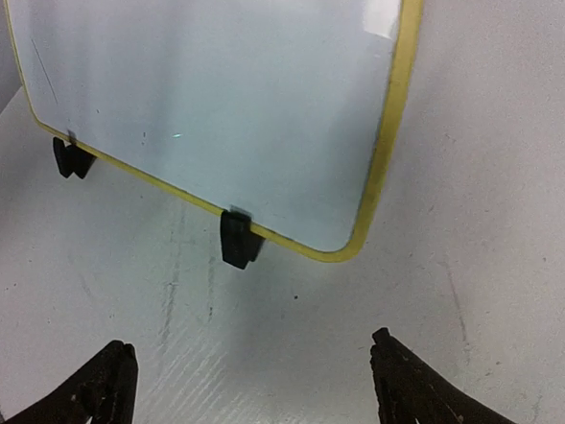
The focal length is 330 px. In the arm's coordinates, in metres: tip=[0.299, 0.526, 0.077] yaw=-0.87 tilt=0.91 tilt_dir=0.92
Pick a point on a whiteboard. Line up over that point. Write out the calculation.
Whiteboard: pixel (231, 81)
Spot straight below the gripper: (294, 347)
Gap right in the picture ≈ -0.004 m
Gap up in the picture ≈ 0.096 m
Picture right, in the arm's axes = (cos(yaw), sin(yaw)) = (cos(-0.87), sin(-0.87)) = (0.645, -0.764)
Picture up, in the arm's axes = (-sin(yaw), cos(yaw)) = (0.764, 0.645)
Move = gap right × picture right + gap up × picture up = -0.004 × (0.645, -0.764) + 0.096 × (0.764, 0.645) = (0.071, 0.065) m
New position = tip + move = (0.299, 0.526) + (0.071, 0.065) = (0.370, 0.591) m
Length of the move = √(0.071² + 0.065²) = 0.096 m
Lined up before the move (within 0.02 m)? 0.096 ≥ 0.02, so no
